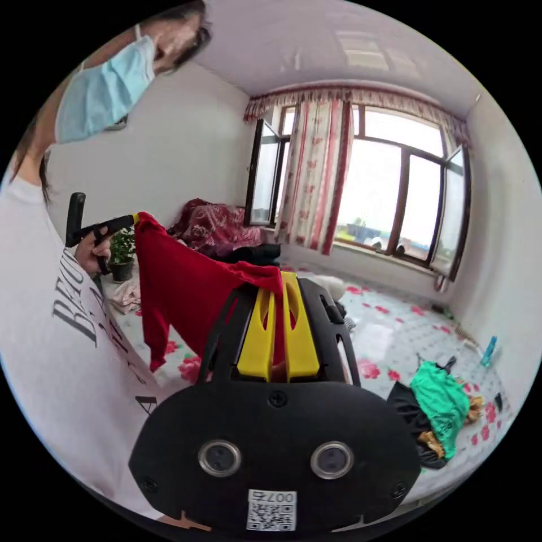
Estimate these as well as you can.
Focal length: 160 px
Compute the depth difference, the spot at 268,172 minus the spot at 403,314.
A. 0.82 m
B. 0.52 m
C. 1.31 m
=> A. 0.82 m
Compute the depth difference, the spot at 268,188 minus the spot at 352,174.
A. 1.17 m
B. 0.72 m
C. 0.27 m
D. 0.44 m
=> D. 0.44 m
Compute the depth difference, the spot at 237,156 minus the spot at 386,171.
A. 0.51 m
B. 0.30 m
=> A. 0.51 m
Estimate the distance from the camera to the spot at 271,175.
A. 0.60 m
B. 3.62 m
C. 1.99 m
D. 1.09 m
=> C. 1.99 m
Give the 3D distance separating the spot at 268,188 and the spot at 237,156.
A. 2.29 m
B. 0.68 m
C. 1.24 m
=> B. 0.68 m
